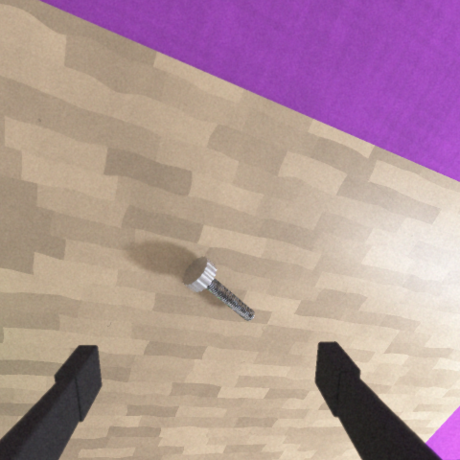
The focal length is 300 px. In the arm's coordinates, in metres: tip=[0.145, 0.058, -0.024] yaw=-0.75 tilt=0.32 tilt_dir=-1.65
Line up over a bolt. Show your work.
Bolt: at (204, 276)
Going straight down, the gripper lands at: (187, 285)
Offset right in the picture ≈ 0.009 m
Offset up in the picture ≈ 0.007 m
Picture right, in the arm's axes = (cos(yaw), sin(yaw)) = (cos(-0.75), sin(-0.75)) = (0.732, -0.682)
Picture up, in the arm's axes = (-sin(yaw), cos(yaw)) = (0.682, 0.732)
Move = offset right * picture right + offset up * picture up = 0.009 * (0.732, -0.682) + 0.007 * (0.682, 0.732) = (0.011, -0.001) m
Goal = tip + move = (0.145, 0.058) + (0.011, -0.001) = (0.156, 0.057) m
Length of the move = sqrt(0.011^2 + (-0.001)^2) = 0.011 m
Lined up before the move (within 0.02 m)? 0.011 < 0.02, so yes
